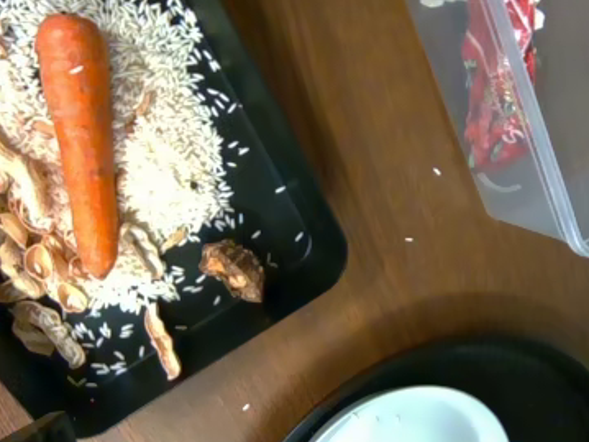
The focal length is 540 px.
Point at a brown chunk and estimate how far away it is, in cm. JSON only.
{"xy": [232, 265], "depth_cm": 30.7}
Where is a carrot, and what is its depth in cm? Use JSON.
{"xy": [71, 43], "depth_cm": 24.9}
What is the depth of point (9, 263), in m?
0.271
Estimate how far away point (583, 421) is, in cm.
44.7
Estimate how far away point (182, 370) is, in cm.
30.6
